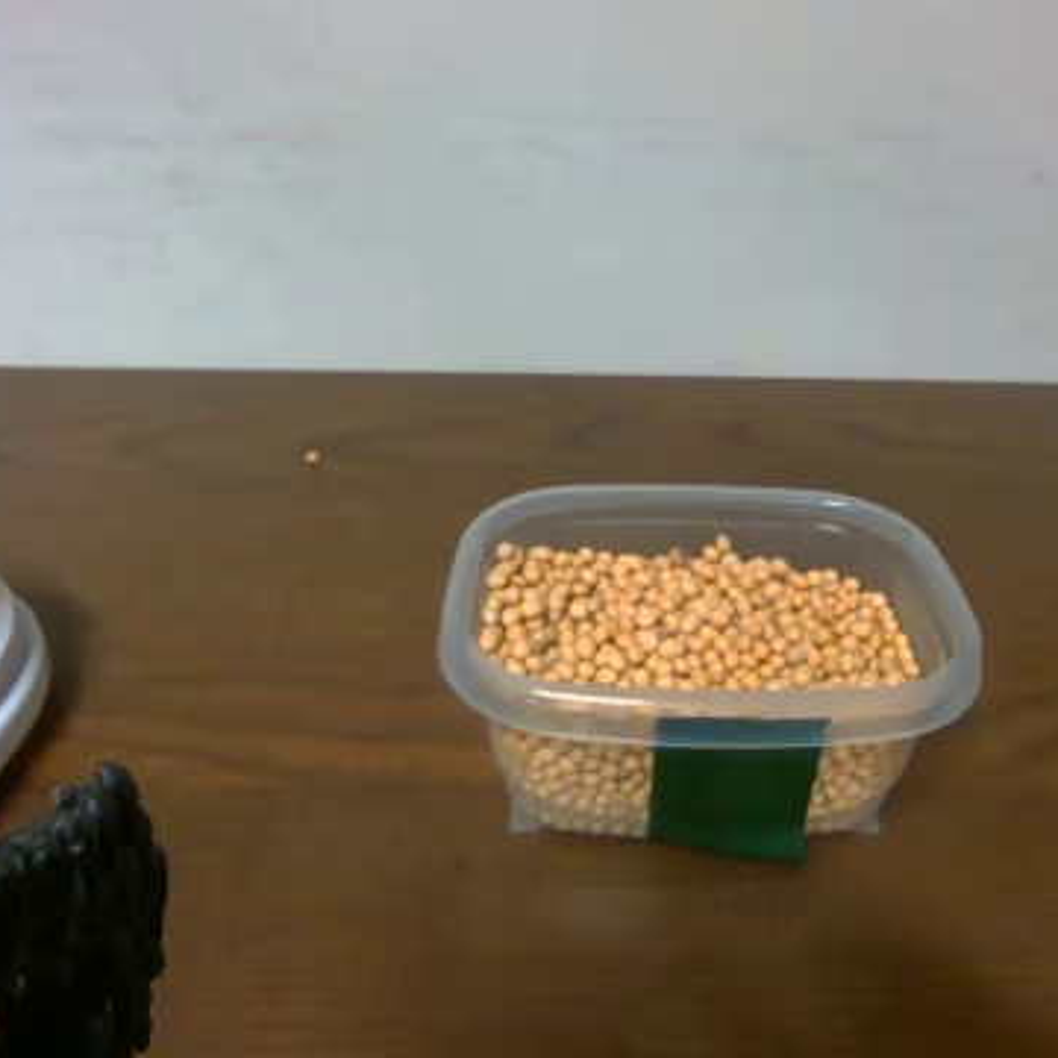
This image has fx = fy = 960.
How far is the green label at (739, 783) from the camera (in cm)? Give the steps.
Physical span: about 4.4 cm
Endpoints: (653, 774), (808, 791)
Span in pixels = sqrt((808 - 653)^2 + (791 - 774)^2) = 156 px
Depth = focal length * physical span / span in pixels = 960 * 4.4 / 156 = 27.1 cm
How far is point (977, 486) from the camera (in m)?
0.502
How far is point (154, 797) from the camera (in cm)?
31.1
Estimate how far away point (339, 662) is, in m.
0.371
